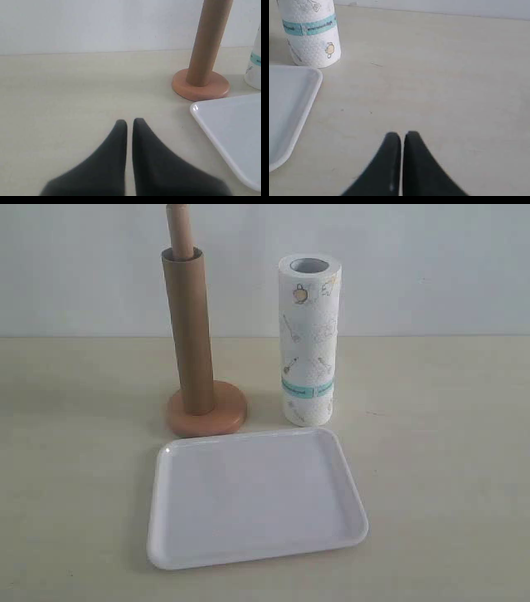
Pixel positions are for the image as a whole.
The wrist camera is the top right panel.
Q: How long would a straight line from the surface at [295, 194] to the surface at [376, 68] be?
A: 233 mm
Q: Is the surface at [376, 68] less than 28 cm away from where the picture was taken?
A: no
